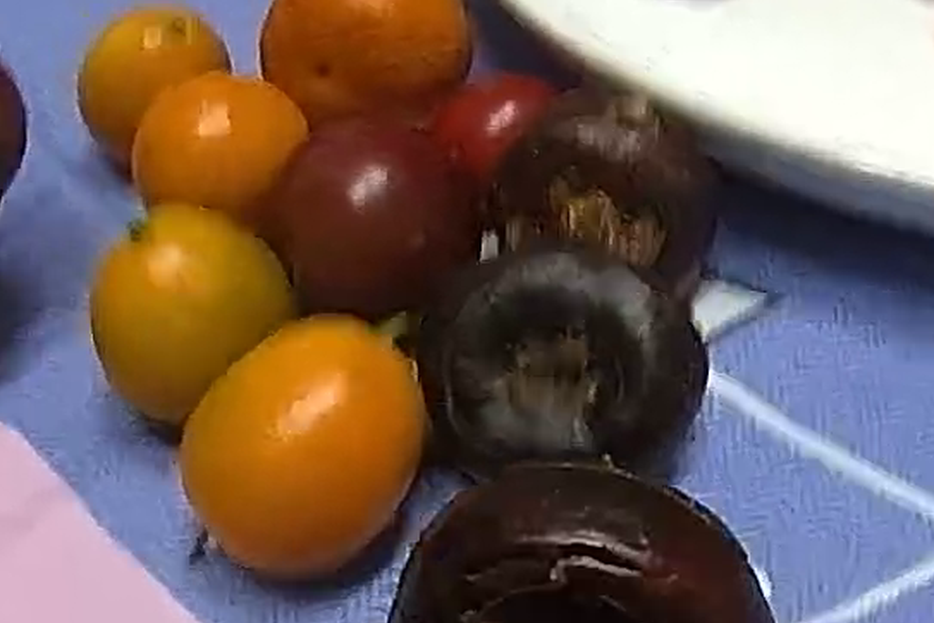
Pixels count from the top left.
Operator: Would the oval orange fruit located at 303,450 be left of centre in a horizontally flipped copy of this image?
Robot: no
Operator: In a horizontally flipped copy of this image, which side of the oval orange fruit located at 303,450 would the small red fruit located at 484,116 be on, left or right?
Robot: left
